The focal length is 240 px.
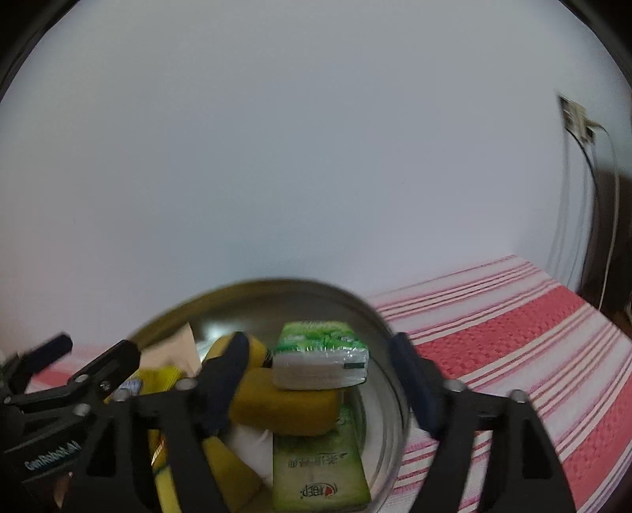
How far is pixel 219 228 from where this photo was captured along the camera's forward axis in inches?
12.98

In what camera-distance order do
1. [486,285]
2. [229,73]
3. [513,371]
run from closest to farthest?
1. [513,371]
2. [229,73]
3. [486,285]

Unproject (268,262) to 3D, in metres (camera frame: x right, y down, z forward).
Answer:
(-0.075, -0.014, 0.362)

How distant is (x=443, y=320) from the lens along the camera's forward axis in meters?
0.27

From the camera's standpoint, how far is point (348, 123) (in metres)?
0.29

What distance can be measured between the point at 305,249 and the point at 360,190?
0.12m

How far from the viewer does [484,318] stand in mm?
250

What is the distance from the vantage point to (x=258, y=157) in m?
0.29

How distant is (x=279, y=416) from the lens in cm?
11.8

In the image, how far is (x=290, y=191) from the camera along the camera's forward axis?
0.32m

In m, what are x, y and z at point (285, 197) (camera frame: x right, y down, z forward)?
(-0.045, -0.101, 0.324)

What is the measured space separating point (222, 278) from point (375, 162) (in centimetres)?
28.7

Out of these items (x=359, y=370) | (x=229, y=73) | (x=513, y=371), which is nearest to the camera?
(x=359, y=370)

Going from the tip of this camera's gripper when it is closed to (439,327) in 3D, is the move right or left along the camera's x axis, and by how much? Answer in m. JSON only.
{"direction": "right", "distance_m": 0.140}

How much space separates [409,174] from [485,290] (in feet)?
0.67

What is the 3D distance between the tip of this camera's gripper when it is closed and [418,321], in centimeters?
19.1

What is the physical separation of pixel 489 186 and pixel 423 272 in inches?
8.36

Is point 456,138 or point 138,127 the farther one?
point 456,138

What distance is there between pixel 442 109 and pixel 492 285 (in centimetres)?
28.2

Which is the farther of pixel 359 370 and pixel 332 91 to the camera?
pixel 332 91

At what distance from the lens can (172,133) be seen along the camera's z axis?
259 millimetres

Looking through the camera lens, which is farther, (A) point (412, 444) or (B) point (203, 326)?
(B) point (203, 326)

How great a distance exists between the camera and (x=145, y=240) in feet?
1.05

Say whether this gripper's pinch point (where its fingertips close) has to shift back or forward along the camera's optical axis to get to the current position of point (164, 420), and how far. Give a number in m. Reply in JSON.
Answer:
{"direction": "back", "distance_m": 0.071}

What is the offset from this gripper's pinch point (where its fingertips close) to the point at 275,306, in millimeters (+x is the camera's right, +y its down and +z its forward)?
(-48, 2, 135)

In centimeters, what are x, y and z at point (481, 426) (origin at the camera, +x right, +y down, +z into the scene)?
(6.1, 5.8, 6.3)

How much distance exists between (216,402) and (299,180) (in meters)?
0.29
